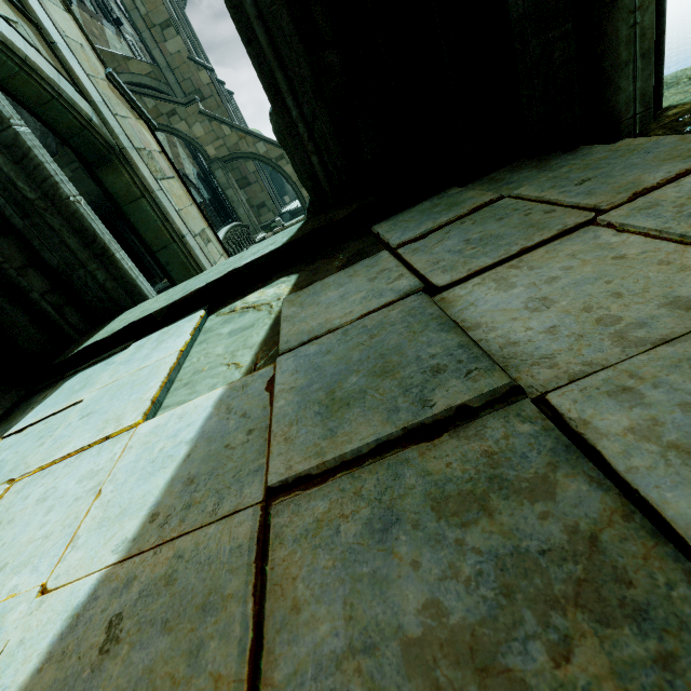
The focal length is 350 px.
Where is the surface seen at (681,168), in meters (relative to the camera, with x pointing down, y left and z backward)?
(-0.79, -1.50, -1.54)

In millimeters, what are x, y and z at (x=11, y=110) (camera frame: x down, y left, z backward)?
(-2363, 3362, -3477)

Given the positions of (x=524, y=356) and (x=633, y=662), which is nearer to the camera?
(x=633, y=662)

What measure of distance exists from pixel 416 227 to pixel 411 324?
1291 millimetres

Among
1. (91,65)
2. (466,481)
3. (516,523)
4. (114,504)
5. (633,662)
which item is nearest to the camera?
(633,662)

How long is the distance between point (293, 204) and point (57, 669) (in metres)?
30.3

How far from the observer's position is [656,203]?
4.70 feet

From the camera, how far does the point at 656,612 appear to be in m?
0.53

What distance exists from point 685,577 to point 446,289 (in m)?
1.25

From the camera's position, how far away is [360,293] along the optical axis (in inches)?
73.0

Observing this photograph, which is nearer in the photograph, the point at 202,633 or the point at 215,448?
the point at 202,633

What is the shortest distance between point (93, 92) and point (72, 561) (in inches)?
325

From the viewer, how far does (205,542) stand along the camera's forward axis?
0.95 m

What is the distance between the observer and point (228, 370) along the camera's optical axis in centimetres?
202

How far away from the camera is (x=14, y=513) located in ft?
5.26

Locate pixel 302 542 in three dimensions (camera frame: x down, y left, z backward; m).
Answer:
(0.50, 0.11, -0.87)

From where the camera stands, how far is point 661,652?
50 cm

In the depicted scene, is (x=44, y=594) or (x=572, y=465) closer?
(x=572, y=465)

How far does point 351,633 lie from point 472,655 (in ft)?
0.74

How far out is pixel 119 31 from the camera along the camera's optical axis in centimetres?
2602

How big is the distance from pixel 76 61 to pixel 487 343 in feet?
29.1

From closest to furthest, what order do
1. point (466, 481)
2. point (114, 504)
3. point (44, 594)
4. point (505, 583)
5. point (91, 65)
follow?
point (505, 583) < point (466, 481) < point (44, 594) < point (114, 504) < point (91, 65)

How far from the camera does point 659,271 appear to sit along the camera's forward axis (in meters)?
1.13
